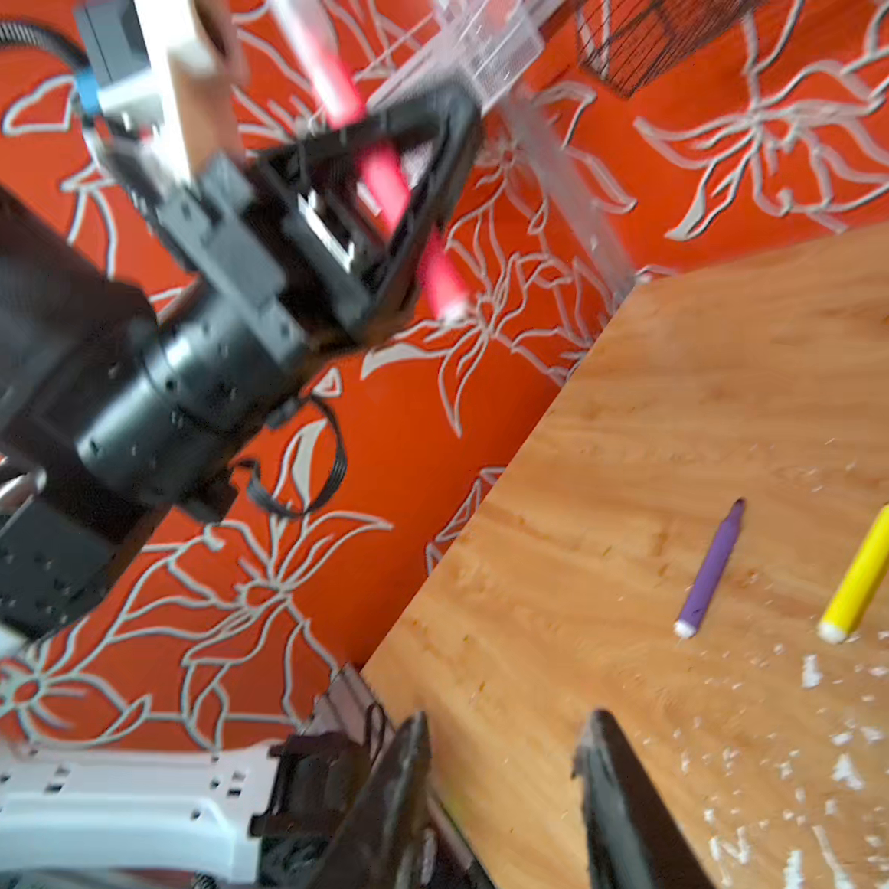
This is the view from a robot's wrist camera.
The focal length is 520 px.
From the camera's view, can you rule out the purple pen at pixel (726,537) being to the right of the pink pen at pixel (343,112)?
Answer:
No
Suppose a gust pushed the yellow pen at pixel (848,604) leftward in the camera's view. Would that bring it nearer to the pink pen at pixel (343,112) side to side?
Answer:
Yes
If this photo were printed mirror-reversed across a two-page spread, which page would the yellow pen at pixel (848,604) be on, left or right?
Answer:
Left
